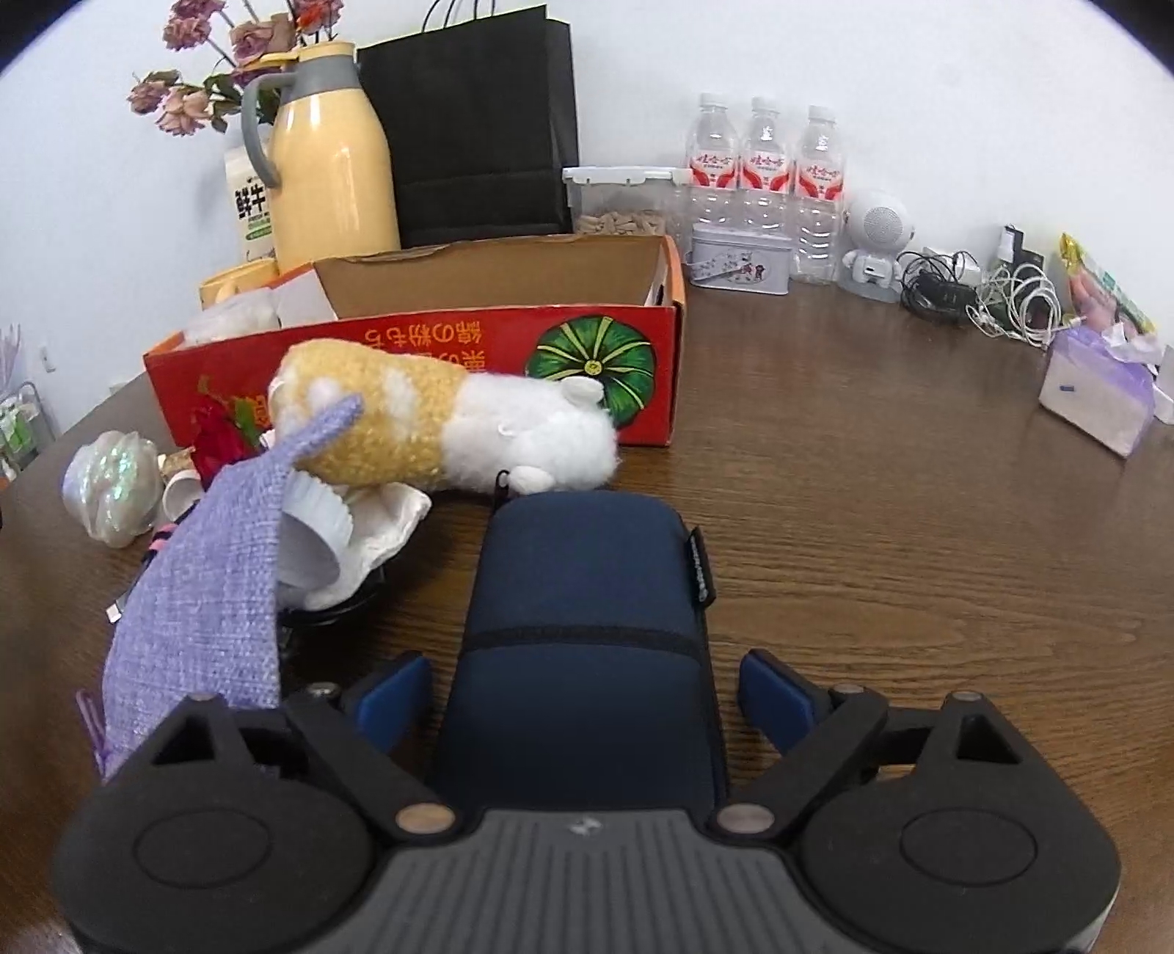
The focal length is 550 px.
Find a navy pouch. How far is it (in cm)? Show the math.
Location: (587, 624)
Edges: (460, 646), (710, 657)
Size in pixels = sqrt((710 - 460)**2 + (657 - 646)**2) = 250 px
True size ~ 5.9 cm
Distance from the camera = focal length * true size / size in pixels = 550 * 5.9 / 250 = 13.0 cm
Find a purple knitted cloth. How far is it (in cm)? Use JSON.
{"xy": [213, 579], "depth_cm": 11.1}
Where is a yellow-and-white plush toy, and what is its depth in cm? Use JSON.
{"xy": [439, 422], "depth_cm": 18.2}
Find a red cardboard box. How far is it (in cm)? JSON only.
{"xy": [439, 344], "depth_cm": 23.3}
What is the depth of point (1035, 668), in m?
0.149
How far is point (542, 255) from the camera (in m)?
0.408
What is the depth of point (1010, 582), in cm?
18.5
